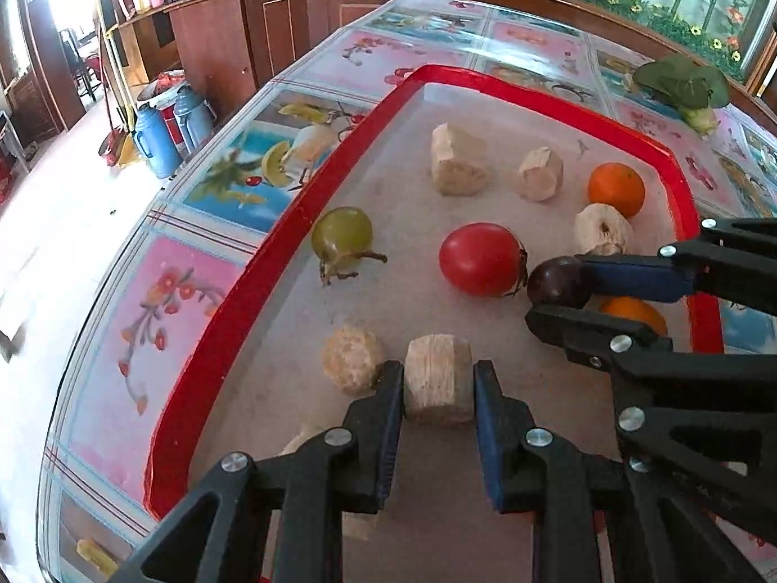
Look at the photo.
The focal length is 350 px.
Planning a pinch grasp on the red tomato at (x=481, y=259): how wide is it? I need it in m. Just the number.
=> 0.036
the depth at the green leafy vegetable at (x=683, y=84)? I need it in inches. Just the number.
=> 11.2
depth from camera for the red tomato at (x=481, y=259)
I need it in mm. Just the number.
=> 131
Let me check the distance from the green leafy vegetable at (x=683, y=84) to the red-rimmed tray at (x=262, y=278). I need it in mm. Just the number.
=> 463
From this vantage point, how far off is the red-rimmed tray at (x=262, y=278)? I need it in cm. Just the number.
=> 12.2
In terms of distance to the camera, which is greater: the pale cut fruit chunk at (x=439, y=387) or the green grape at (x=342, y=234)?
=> green grape
